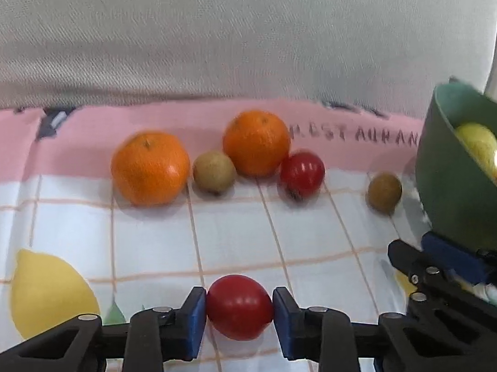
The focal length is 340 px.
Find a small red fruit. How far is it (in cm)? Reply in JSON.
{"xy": [240, 310], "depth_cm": 13.3}
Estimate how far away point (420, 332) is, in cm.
8.2
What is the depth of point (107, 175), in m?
0.21
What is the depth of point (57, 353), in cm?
7.7
